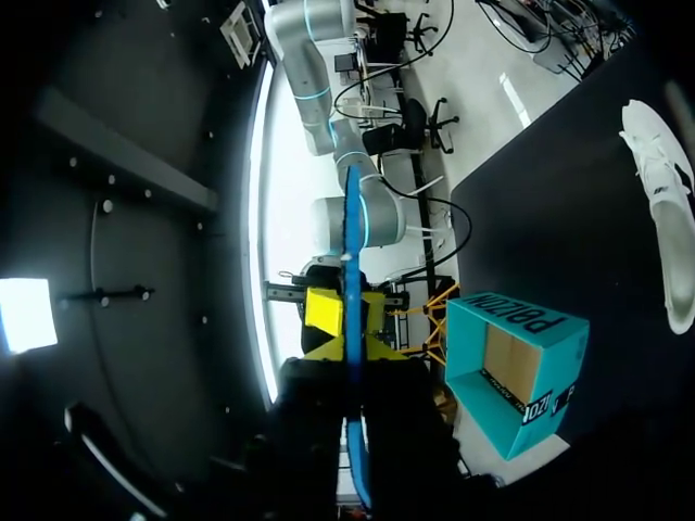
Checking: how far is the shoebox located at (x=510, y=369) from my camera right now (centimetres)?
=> ~47.0 centimetres.
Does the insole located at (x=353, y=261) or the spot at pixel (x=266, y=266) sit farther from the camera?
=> The spot at pixel (x=266, y=266).
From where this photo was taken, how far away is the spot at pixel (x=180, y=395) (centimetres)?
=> ~186.4 centimetres.
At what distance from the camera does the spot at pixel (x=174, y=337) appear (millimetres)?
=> ~2096 millimetres.
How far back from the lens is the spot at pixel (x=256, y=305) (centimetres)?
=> ~286.1 centimetres.
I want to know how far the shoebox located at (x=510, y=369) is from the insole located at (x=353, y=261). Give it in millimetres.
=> ~663 millimetres.
